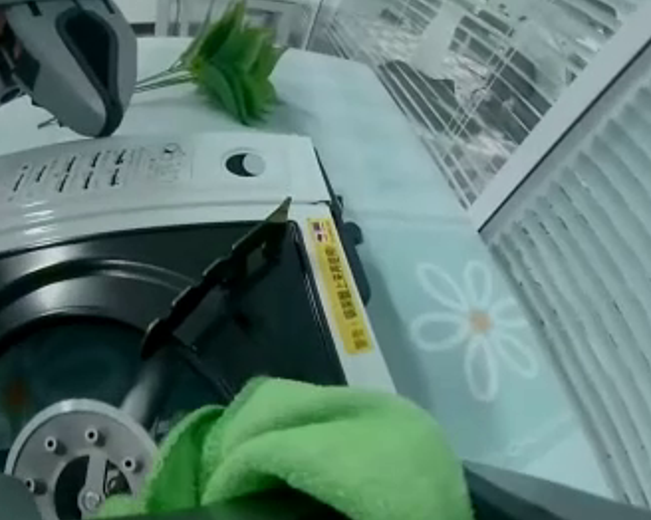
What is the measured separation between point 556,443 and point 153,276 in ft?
1.075

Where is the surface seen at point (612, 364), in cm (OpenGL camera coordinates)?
(27.2, -9.5, -19.0)

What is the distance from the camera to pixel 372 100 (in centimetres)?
49.7

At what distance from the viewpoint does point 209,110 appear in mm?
369

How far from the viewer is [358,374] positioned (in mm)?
123

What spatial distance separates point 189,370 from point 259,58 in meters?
0.353

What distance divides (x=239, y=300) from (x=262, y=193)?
2.73 inches

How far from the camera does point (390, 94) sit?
0.560 meters

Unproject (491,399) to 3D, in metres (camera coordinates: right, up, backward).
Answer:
(0.135, -0.118, -0.208)

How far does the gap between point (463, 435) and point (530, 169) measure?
27.8 cm

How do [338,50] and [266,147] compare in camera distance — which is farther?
[338,50]

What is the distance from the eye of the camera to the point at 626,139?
18.5 cm

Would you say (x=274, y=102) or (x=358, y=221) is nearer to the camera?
(x=358, y=221)

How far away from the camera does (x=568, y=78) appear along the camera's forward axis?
0.229 meters

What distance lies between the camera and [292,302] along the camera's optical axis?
0.453ft

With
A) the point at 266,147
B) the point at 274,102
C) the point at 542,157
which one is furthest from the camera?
the point at 274,102

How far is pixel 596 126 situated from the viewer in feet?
0.690

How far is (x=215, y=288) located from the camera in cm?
13.0

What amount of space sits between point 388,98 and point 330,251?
0.472 metres

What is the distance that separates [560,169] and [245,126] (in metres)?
0.358

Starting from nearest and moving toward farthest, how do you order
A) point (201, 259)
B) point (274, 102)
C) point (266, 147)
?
point (201, 259)
point (266, 147)
point (274, 102)

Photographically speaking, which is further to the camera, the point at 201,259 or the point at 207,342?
the point at 201,259

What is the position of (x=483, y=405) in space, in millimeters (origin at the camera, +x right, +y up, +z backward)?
(125, -120, -204)
